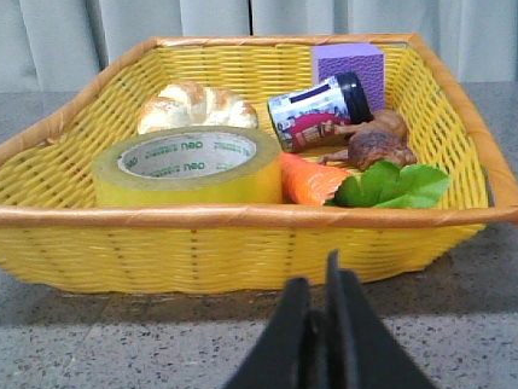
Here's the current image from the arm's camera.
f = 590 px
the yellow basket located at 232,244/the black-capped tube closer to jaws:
the yellow basket
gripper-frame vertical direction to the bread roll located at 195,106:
down
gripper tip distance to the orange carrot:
0.236 m
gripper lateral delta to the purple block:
0.027 m to the right
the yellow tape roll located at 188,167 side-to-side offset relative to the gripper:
0.087 m to the left
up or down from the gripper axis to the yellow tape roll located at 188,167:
down
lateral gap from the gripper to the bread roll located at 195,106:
0.103 m to the left
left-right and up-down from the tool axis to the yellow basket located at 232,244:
0.042 m to the left; 0.069 m down
